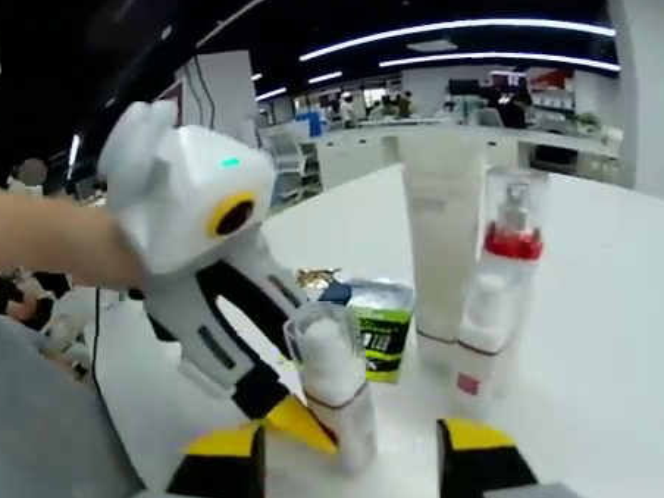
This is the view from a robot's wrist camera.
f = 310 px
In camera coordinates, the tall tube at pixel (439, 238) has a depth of 0.19m.
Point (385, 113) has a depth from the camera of 4.93m.
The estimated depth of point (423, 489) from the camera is 0.14m.
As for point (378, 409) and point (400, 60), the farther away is point (400, 60).
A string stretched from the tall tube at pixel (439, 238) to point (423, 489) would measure 0.17m.
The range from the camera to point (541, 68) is 3.74m.
